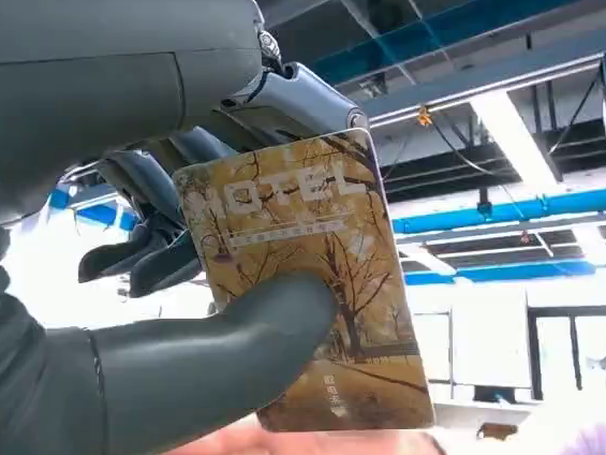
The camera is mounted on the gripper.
1. What's the range from the camera to the spot at pixel 523,68?
Approx. 7.2 feet.
2. Which is nearest the camera out of the spot at pixel 361,67 and the spot at pixel 528,72?
The spot at pixel 528,72.
3. Estimate depth: the spot at pixel 430,97.
Approx. 8.2 feet.
4. So how far away from us is the spot at pixel 373,15 in this picture?
Approx. 8.3 feet.
5. Now find how far the spot at pixel 361,67 is from the spot at pixel 373,15.
Approx. 1.0 feet.
6. what is distance of the spot at pixel 407,20 to the camera
Approx. 8.3 feet.
